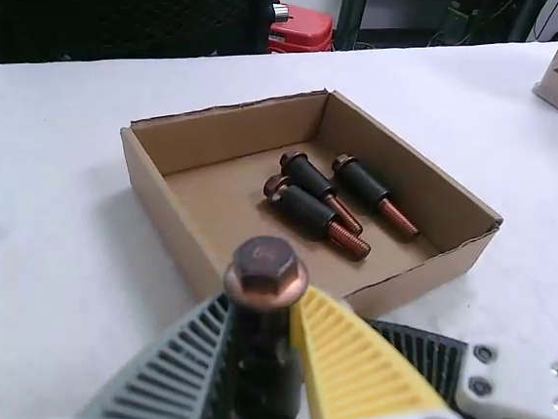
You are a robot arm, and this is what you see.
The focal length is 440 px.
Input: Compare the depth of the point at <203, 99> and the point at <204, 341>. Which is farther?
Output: The point at <203, 99>
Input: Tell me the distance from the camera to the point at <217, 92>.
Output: 37.7 cm
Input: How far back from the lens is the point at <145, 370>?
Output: 9.1 cm
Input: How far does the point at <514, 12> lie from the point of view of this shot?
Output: 158.6 cm
